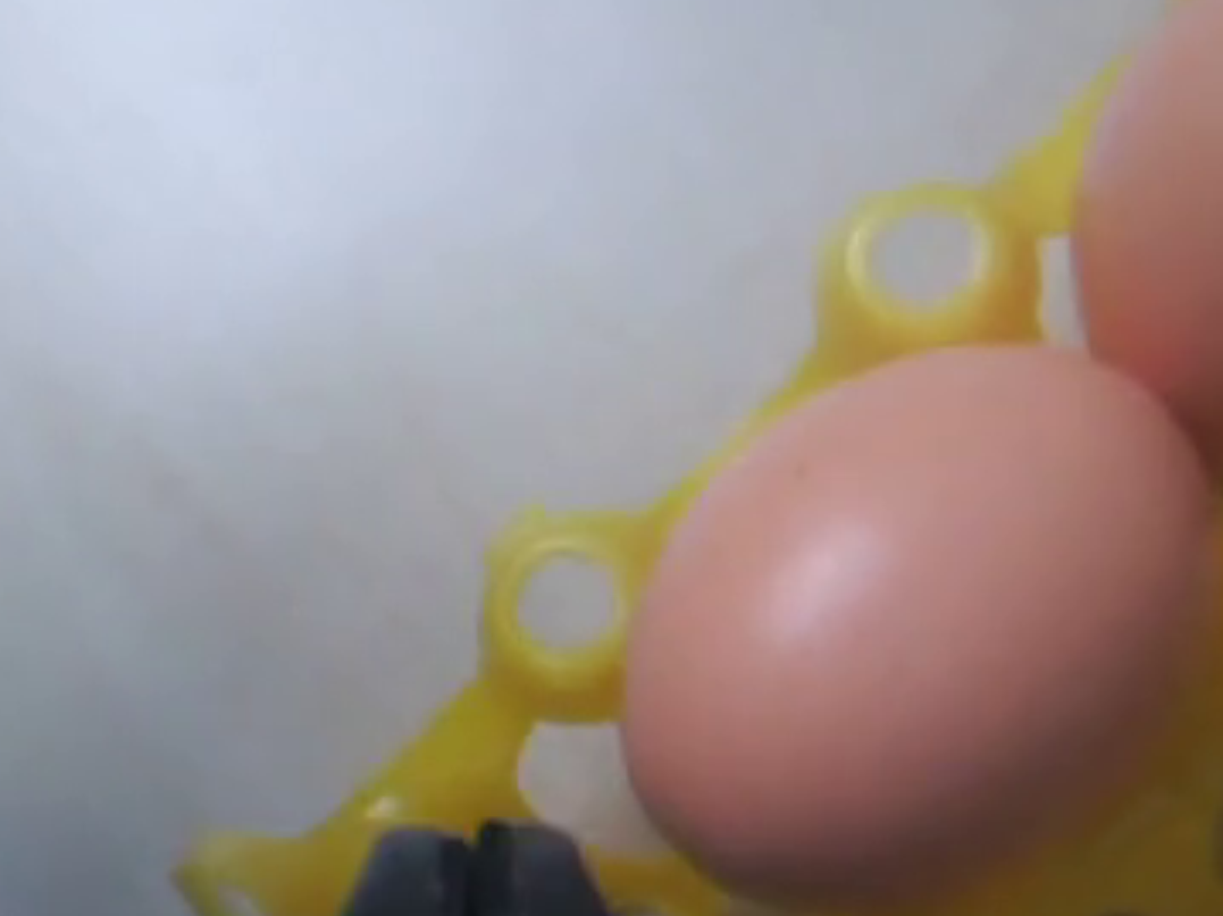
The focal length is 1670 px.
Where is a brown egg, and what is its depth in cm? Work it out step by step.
Location: (918, 631)
Endpoints: (626, 763), (1204, 485)
Size in the image = √((1204 - 626)² + (763 - 485)²) = 641 px
True size ≈ 5.4 cm
Distance = focal length · true size / size in the image = 1670 · 5.4 / 641 = 14.1 cm
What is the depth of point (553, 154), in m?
0.222
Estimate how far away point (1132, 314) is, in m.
0.145
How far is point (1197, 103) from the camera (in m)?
0.138
